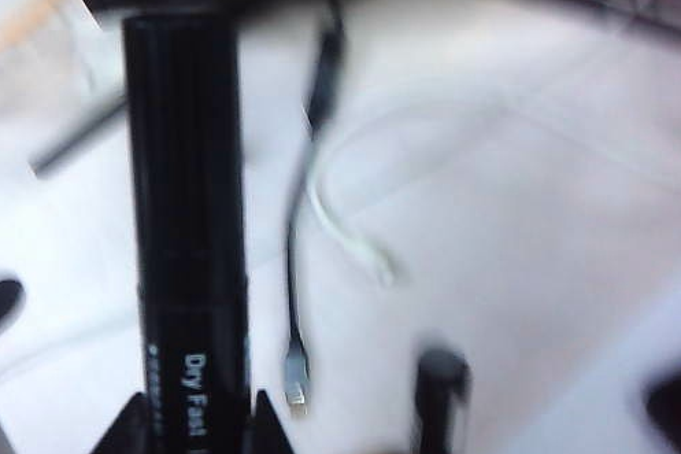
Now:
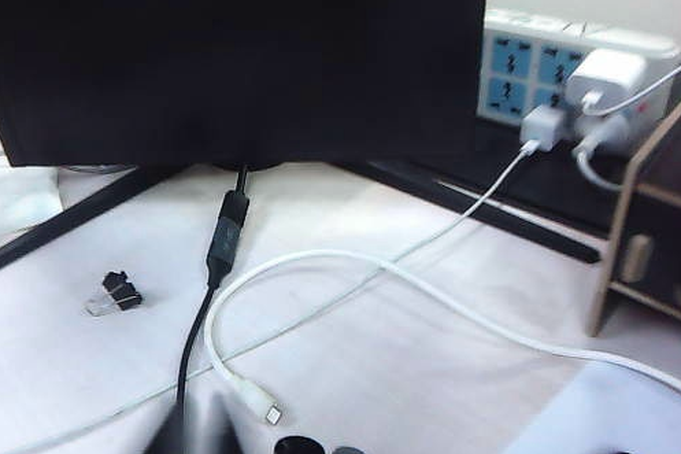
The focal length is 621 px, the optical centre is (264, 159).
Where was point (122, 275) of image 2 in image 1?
hidden
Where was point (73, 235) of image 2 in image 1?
hidden
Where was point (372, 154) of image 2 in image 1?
out of view
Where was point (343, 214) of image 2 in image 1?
[460, 48]
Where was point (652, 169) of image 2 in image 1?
out of view
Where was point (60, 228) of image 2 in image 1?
hidden
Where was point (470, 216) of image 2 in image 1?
[619, 36]
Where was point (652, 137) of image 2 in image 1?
out of view
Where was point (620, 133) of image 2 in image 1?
out of view
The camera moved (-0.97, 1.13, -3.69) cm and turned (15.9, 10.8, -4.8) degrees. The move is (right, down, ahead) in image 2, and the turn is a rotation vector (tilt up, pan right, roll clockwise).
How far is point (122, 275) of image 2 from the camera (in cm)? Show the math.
Match in image 1: hidden, so can't triangulate
Depth by eye ≈ 41.5 cm
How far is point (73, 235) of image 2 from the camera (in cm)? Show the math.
Match in image 1: hidden, so can't triangulate
Depth by eye ≈ 50.3 cm
